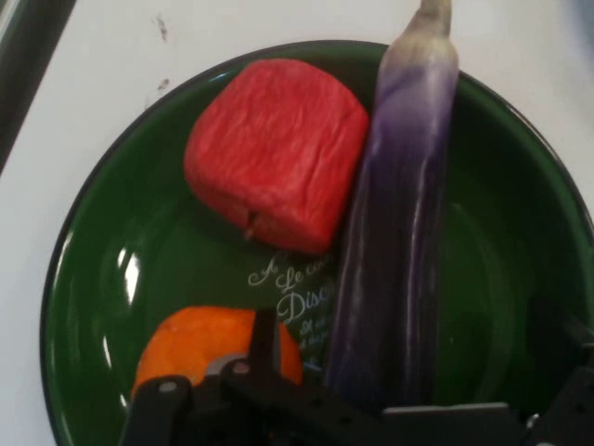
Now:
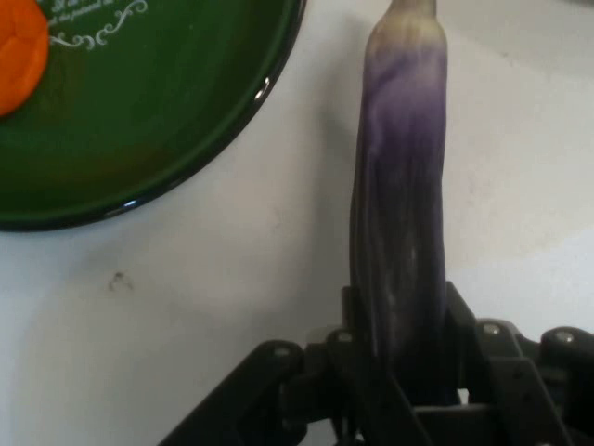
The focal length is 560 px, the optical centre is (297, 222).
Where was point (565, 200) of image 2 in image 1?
out of view
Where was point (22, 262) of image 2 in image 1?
out of view
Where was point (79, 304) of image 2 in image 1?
out of view
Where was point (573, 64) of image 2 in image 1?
out of view
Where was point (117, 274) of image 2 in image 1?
out of view
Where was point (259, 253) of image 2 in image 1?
out of view
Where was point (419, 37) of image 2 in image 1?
moved
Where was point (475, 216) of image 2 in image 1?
out of view
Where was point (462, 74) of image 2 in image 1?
out of view
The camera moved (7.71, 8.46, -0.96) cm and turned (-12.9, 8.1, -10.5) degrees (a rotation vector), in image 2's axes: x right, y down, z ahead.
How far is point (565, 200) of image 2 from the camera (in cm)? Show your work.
In image 1: out of view, so can't triangulate
Depth ≈ 23.7 cm
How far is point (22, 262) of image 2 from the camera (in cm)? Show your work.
In image 1: out of view, so can't triangulate
Depth ≈ 24.7 cm
